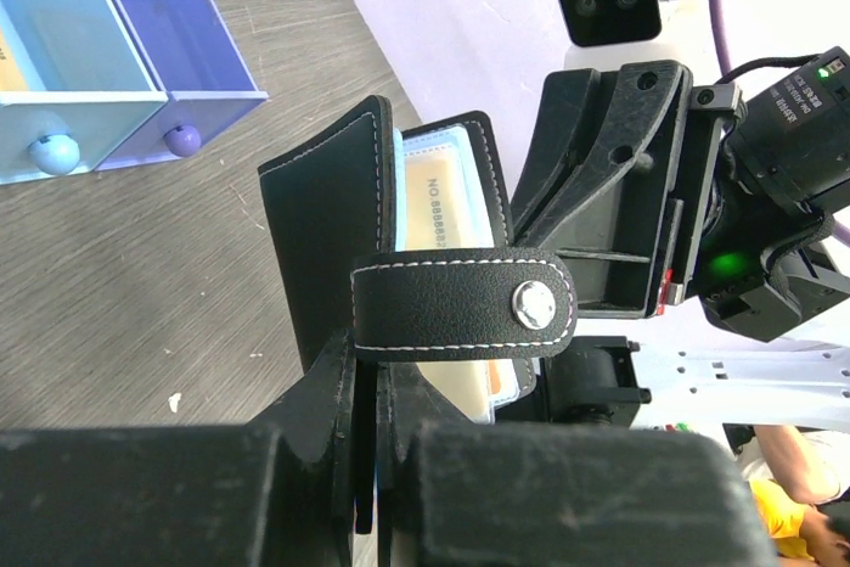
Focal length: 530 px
### I'd like the distance from the camera to the strap at <461, 304>. Give it in millimeters. Number only.
100

### What's the camera depth reading for the card holder at <328, 183> in millimeters? Number only.
146

### For my lab report, what is the width of the strap at <461, 304> in millimeters? Number only.
21

### Before I go further, how long is the strap at <461, 304> in millimeters? Number only.
44

